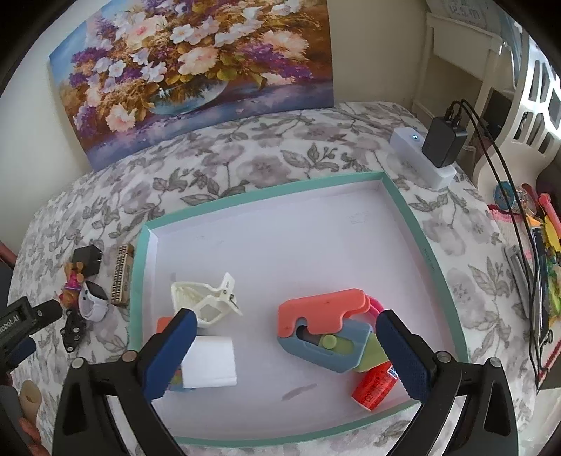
What is the depth value of pixel (181, 148) (cm)?
Maybe 34 centimeters.
If I'm looking through this camera, how far away is pixel (422, 254) (cm)?
Estimated at 18 centimeters.
I want the one farther from the camera, pixel (256, 358) or pixel (160, 213).
That would be pixel (160, 213).
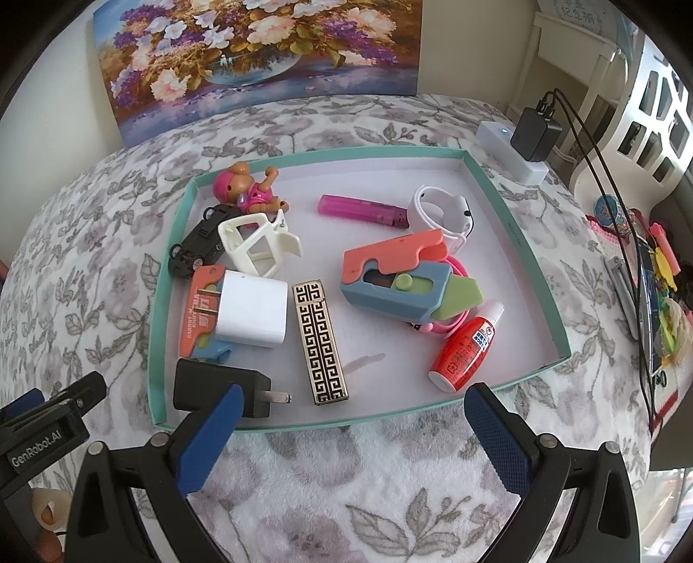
What is the depth value of pixel (459, 367) (cm)?
Maybe 15 centimeters.
If I'm looking through this camera, how far away is pixel (435, 514) (cm)?
Estimated at 13 centimeters.
I want the one farther from the camera, pixel (361, 294) or pixel (436, 110).
That would be pixel (436, 110).
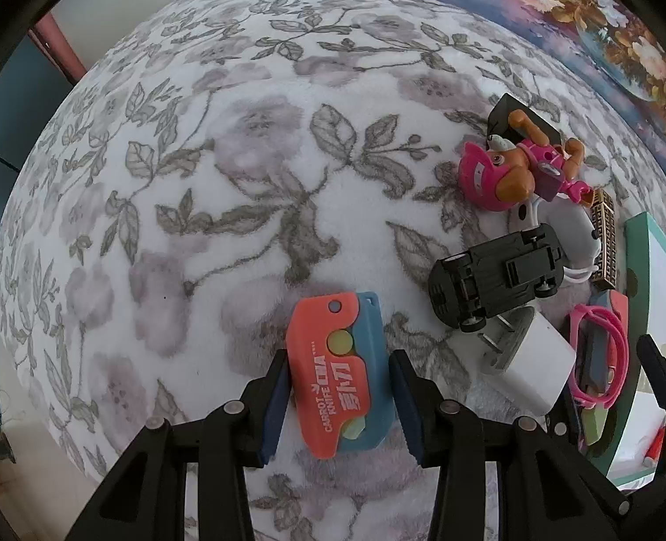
What is the depth value of pixel (406, 468) (cm)?
Maybe 11 centimeters.
If I'm looking through this camera, how far away is pixel (302, 384) (cm)?
Estimated at 10 centimeters.
I want the one farther from the camera, pixel (472, 373) or pixel (305, 158).
That would be pixel (305, 158).
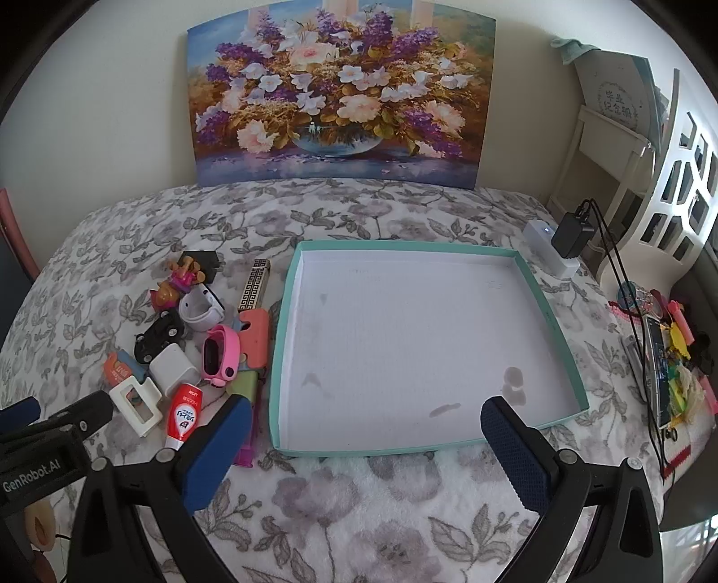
What is the depth value of pixel (423, 360) (cm)?
Maybe 26 centimeters.
If I'm looking through this camera, how far away is pixel (258, 245) (cm)?
Estimated at 35 centimeters.
I want the one farther from the camera, pixel (247, 515) or pixel (331, 234).
That would be pixel (331, 234).
